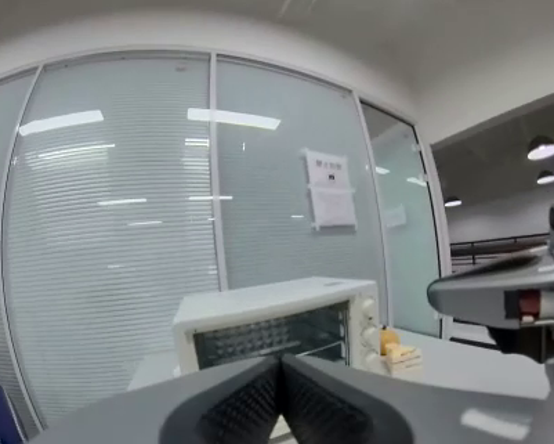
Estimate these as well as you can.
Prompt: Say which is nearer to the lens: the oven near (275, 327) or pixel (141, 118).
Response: the oven near (275, 327)

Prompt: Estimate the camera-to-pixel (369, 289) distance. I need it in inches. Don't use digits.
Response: sixteen inches

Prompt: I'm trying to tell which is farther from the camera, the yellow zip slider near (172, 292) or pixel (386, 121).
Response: no yellow zip slider in view

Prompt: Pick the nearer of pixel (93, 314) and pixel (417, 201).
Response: pixel (93, 314)

